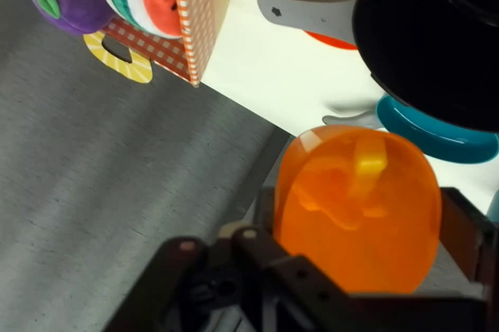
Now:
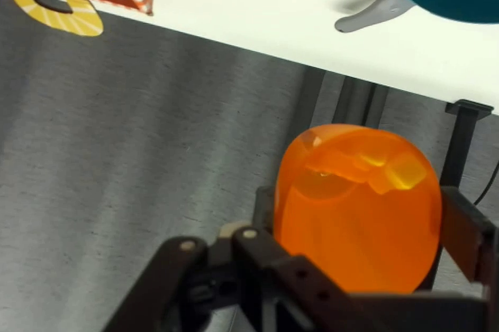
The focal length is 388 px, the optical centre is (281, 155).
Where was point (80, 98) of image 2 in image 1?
[57, 89]
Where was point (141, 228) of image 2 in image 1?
[82, 229]
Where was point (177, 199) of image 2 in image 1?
[126, 209]
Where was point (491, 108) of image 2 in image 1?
hidden
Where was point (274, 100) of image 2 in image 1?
[242, 141]
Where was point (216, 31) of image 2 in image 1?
[220, 83]
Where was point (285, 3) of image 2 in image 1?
[288, 88]
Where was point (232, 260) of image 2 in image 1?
on the gripper
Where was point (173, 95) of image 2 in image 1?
[150, 112]
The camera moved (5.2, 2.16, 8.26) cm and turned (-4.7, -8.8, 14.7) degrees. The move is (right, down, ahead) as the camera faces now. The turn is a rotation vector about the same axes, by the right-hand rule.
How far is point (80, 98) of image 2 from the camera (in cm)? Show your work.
Match in image 1: (57, 89)
Lens distortion: small
Without the rotation = (57, 89) rotated by (4.7, 8.8, -14.7) degrees = (116, 111)
Shift in x = 116 - 80 = 36 px
Pixels from centre = 116 - 281 = -165 px
Depth = (focal length * move right - pixels from centre * move ahead) / shift = (388 * 5.2 - (-165) * 8.26) / 36 = (2017.6 - (-1362.9)) / 36 = 3380.5 / 36 = 93.9 cm
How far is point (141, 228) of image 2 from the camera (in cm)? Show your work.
Match in image 1: (82, 229)
Lens distortion: small
Without the rotation = (82, 229) rotated by (4.7, 8.8, -14.7) degrees = (173, 230)
Shift in x = 173 - 141 = 32 px
Pixels from centre = 173 - 281 = -108 px
Depth = (focal length * move right - pixels from centre * move ahead) / shift = (388 * 5.2 - (-108) * 8.26) / 32 = (2017.6 - (-892.08)) / 32 = 2909.68 / 32 = 90.9 cm
